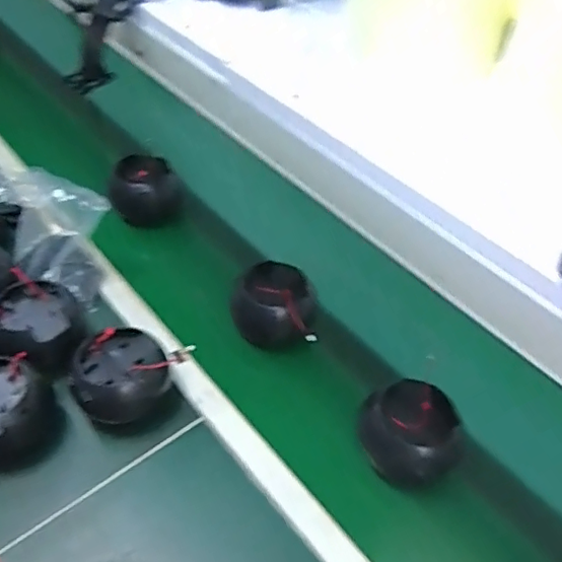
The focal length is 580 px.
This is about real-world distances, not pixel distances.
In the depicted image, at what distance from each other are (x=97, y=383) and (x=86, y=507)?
152mm

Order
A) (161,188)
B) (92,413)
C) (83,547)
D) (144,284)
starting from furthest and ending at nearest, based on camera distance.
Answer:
1. (144,284)
2. (161,188)
3. (92,413)
4. (83,547)

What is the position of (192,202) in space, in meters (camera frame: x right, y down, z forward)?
(-0.162, -0.142, 1.055)

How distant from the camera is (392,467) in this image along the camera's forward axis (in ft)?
2.38

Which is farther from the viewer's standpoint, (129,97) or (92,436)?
(129,97)

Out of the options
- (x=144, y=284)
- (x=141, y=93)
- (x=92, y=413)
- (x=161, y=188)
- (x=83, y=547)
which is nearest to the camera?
(x=83, y=547)

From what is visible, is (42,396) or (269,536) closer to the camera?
(269,536)

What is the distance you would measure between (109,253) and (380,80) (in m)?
0.75

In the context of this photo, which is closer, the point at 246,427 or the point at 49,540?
the point at 49,540

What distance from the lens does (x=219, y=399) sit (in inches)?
32.83

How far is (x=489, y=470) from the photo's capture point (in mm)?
717

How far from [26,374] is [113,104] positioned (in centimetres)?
81.4

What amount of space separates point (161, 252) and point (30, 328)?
14.92 inches

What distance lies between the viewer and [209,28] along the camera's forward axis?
535 millimetres

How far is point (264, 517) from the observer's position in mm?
699

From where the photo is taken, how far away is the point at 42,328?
31.19 inches

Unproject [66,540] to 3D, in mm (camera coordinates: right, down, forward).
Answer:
(-256, 309, 670)

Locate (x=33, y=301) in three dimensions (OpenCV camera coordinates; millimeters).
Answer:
(-358, 31, 829)

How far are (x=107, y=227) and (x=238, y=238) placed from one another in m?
0.25

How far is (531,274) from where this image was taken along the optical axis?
1.004ft

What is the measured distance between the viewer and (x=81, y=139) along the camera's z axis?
59.66 inches

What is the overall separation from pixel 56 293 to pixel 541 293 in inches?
27.92

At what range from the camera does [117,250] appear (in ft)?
3.65
